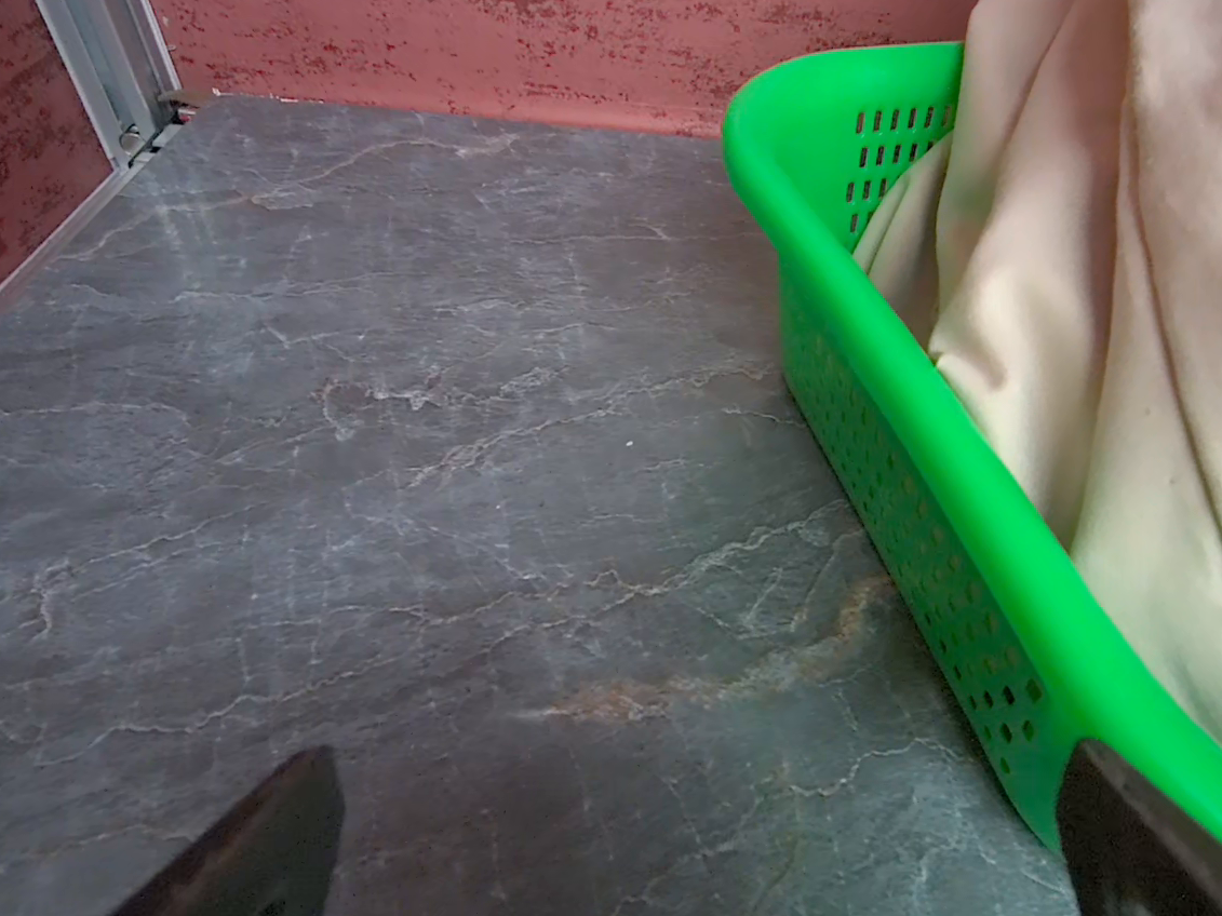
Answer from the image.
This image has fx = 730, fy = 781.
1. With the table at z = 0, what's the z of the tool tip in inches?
3.7 inches.
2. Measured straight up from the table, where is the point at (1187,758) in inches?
3.1 inches.
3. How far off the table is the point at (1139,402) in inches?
3.6 inches.
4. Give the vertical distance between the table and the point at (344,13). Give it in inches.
1.4 inches.
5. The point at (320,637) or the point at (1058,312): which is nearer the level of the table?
The point at (320,637).
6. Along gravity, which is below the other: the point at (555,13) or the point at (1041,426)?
The point at (555,13).
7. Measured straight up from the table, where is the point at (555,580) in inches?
0.0 inches.
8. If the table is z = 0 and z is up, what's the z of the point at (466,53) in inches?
0.8 inches.
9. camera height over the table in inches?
7.7 inches.
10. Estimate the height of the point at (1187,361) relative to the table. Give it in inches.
4.0 inches.
